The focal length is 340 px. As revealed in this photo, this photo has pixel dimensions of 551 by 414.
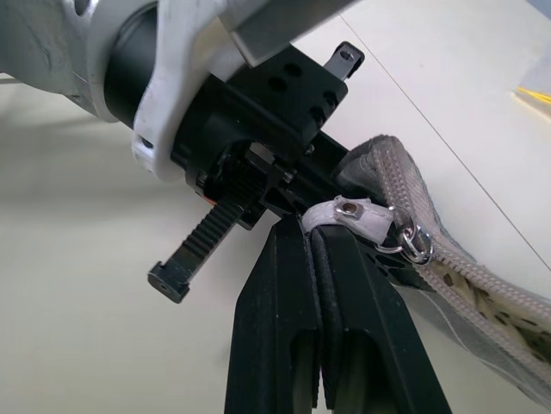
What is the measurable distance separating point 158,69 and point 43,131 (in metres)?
0.154

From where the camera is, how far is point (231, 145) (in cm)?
10.3

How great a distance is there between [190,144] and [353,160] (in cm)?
5.2

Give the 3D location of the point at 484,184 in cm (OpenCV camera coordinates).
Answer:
(17.4, -1.9, 27.8)

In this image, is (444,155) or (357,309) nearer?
(357,309)

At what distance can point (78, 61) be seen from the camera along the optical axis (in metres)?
0.099

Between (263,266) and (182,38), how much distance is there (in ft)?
0.175

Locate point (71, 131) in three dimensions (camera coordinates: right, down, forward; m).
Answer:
(-0.119, -0.045, 0.198)

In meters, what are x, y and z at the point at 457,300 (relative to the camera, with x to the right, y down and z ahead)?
(0.048, 0.024, 0.088)

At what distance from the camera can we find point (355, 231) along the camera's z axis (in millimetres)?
94

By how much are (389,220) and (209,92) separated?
6.1cm

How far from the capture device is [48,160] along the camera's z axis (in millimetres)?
185

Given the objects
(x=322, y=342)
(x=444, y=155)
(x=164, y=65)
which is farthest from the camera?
(x=444, y=155)

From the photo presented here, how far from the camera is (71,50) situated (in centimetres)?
9.8

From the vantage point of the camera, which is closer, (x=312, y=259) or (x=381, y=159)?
(x=312, y=259)

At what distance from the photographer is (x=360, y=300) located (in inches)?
2.47

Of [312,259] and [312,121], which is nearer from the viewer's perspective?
[312,259]

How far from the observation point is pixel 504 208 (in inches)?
10.61

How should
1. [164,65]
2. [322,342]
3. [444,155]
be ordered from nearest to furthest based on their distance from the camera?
[322,342] → [164,65] → [444,155]

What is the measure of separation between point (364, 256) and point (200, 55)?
0.199 ft

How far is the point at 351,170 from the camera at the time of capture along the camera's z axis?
0.368ft

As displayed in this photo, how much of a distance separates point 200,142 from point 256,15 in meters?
0.043

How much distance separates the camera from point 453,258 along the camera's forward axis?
85mm
